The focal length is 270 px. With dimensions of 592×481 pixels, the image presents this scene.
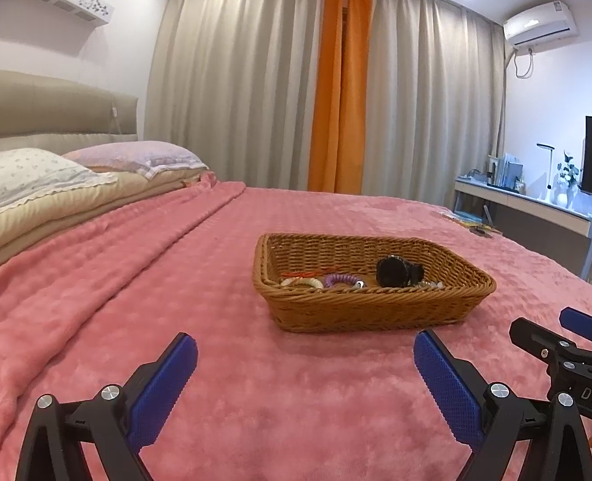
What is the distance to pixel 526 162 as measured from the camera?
1601 mm

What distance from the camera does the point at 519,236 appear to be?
1.560 m

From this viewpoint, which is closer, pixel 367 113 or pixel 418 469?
pixel 418 469

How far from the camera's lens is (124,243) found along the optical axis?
441 millimetres

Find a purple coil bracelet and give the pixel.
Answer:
(343, 278)

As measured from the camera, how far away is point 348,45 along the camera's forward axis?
5.701ft

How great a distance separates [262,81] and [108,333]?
81.34 inches

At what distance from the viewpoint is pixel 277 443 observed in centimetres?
14.1

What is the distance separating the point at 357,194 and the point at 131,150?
168.3 cm

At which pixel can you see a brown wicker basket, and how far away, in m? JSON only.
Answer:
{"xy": [376, 315], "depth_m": 0.259}

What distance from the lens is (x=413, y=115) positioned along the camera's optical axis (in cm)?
188.5

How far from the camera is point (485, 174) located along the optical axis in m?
1.987

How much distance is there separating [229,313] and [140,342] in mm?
106

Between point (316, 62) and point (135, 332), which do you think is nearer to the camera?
point (135, 332)

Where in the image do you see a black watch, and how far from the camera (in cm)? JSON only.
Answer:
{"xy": [397, 270], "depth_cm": 32.4}

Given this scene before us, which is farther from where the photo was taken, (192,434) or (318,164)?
(318,164)

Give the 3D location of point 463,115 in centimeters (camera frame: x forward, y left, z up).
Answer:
(186.5, -143.9, 112.0)

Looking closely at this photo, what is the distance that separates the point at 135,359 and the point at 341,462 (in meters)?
0.190

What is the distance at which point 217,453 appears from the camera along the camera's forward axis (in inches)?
4.98

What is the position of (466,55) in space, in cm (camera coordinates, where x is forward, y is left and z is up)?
(170.0, -154.0, 175.3)
